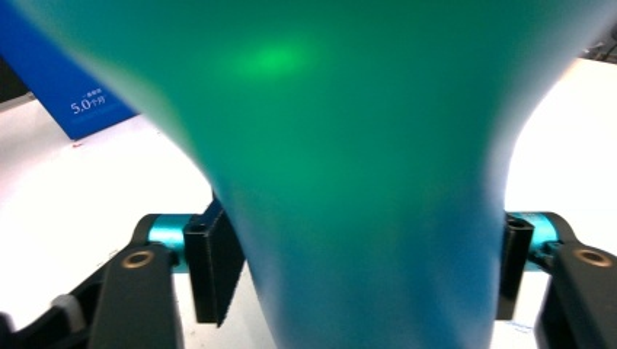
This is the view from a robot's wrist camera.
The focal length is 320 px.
pixel (555,117) z distance from camera:
219mm
pixel (138,112) observed depth:
351mm
pixel (611,192) distance from lens:
167mm
pixel (578,252) z distance from camera:
66mm
pixel (64,90) range from camera:
305mm
